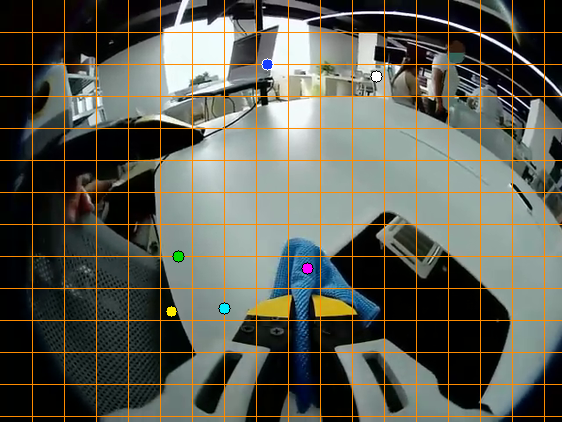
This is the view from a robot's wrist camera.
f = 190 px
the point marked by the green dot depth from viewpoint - 16 centimeters
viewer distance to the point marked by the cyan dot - 13 centimeters
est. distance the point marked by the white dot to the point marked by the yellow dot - 246 centimeters
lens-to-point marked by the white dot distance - 155 centimeters
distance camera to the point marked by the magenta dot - 12 centimeters
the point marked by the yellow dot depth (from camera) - 12 centimeters
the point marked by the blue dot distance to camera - 56 centimeters
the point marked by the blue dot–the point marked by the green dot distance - 75 centimeters
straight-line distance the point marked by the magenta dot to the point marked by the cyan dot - 8 centimeters
